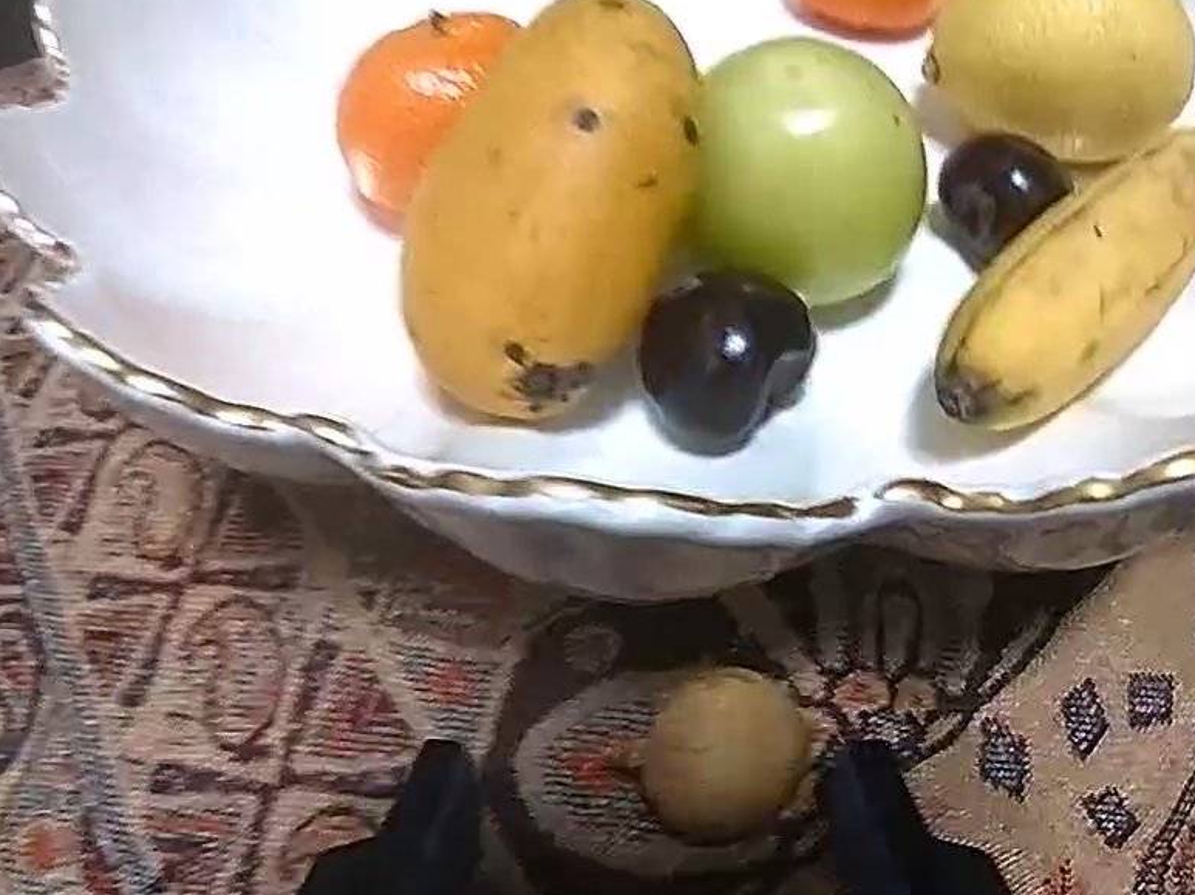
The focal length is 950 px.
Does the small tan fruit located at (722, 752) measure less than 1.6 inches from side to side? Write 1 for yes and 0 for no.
1

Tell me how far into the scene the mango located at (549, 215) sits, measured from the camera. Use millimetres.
124 millimetres

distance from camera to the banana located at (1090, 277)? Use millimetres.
134 millimetres

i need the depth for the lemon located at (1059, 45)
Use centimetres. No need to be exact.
16 centimetres

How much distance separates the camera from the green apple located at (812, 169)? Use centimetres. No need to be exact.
14 centimetres

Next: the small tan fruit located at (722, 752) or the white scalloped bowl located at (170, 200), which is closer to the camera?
The small tan fruit

